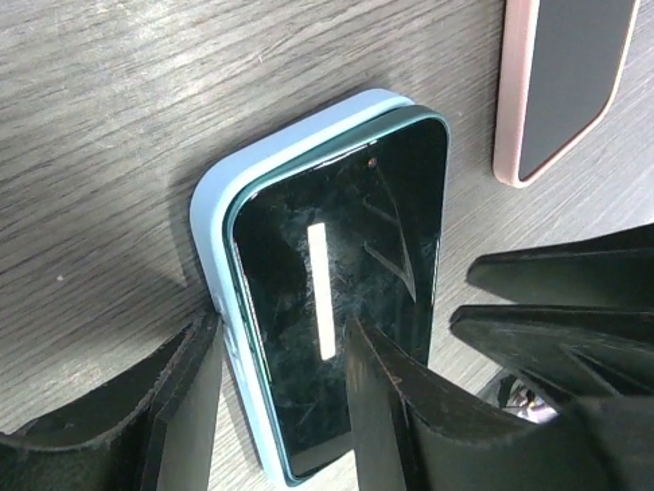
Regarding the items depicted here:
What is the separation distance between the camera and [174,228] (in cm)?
12.7

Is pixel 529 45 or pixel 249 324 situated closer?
pixel 249 324

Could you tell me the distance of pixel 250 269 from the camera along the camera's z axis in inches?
5.22

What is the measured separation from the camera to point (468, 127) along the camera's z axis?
0.203m

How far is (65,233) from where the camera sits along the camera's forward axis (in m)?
0.107

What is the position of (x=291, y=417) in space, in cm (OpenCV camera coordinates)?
(-1.2, 5.8, 17.6)

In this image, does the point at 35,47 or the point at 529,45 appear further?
the point at 529,45

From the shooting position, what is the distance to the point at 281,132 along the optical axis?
0.132 metres

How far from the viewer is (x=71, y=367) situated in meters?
0.123

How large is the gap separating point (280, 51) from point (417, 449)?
0.096 metres

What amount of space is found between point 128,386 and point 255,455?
0.129 meters

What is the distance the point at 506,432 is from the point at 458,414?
0.011 metres

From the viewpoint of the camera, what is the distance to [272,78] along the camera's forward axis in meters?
0.128

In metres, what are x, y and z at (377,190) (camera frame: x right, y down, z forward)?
(0.014, -0.015, 0.147)

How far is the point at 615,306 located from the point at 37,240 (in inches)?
7.37

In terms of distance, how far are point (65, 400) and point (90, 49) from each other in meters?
0.084

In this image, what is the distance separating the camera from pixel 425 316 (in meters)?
0.196

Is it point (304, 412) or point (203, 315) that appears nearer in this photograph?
point (203, 315)

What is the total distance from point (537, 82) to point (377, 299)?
10.1 cm

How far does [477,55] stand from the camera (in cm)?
18.6

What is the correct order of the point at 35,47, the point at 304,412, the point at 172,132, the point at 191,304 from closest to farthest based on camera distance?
the point at 35,47
the point at 172,132
the point at 191,304
the point at 304,412

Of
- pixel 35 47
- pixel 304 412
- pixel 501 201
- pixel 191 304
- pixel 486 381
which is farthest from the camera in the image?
pixel 486 381

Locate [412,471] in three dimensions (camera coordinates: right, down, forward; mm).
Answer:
(11, 30, 69)
